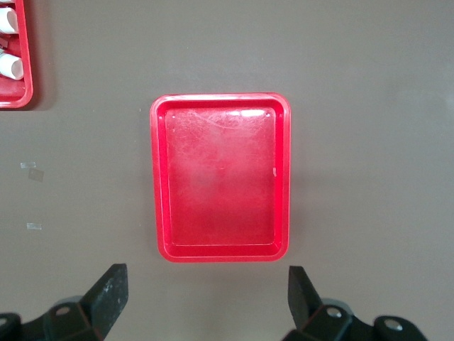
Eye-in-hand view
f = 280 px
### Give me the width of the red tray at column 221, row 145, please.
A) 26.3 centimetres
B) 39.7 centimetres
A)

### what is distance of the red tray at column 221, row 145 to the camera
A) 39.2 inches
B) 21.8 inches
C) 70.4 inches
B)

